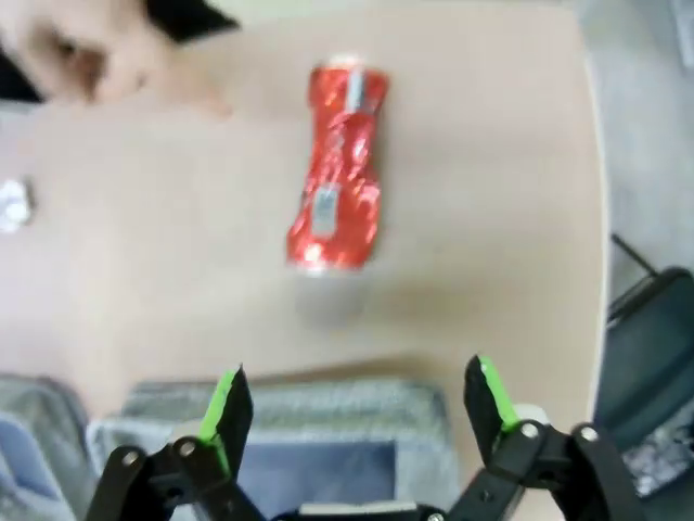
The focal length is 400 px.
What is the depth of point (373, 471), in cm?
28.9
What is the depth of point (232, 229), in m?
0.283
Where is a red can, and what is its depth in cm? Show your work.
Pixel: (337, 179)
Edge pixels: (327, 269), (357, 62)
Span in the image = √((357 − 327)² + (269 − 62)²) = 209 px
True span ≈ 12.2 cm
Depth = focal length × true span / span in the image = 400 × 12.2 / 209 = 23.3 cm
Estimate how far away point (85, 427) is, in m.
0.332
